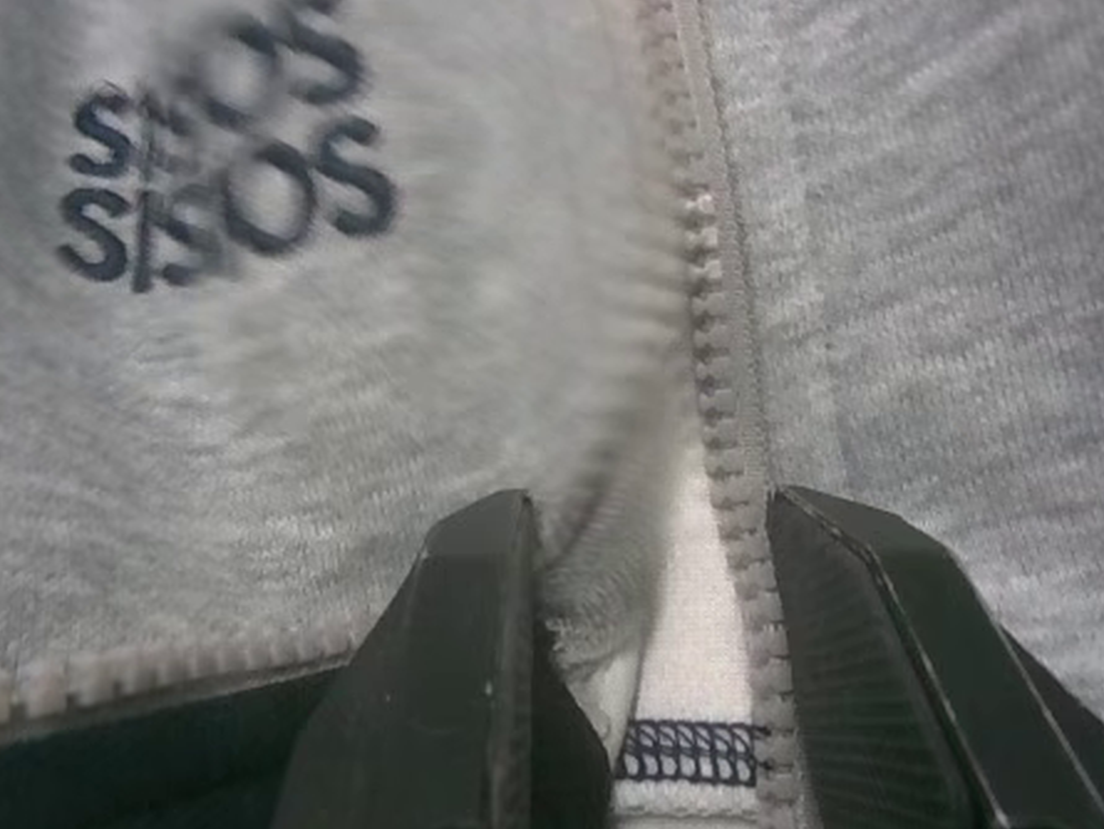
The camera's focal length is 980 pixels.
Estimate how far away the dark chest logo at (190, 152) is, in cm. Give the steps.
Actual size ≈ 3.1 cm
Opposite edges: (74, 187), (357, 103)
Size in the image = sqrt((357 - 74)^2 + (187 - 103)^2) = 295 px
Depth = focal length * actual size / size in the image = 980 * 3.1 / 295 = 10.3 cm
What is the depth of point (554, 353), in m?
0.098
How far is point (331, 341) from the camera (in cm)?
10.1
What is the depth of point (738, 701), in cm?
9.4
